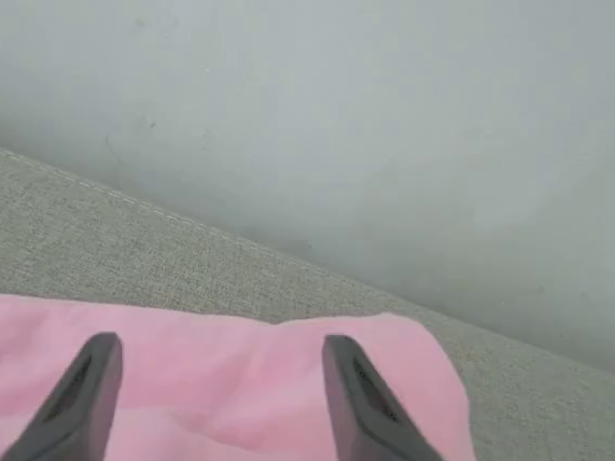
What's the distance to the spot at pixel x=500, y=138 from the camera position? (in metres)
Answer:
It's 0.314 m away.
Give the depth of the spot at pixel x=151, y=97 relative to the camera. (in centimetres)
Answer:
Roughly 31.5 cm.
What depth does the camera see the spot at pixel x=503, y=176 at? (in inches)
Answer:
That's 13.0 in.
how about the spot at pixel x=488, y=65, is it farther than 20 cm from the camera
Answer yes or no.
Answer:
yes
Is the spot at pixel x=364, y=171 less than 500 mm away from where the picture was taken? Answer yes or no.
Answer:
yes
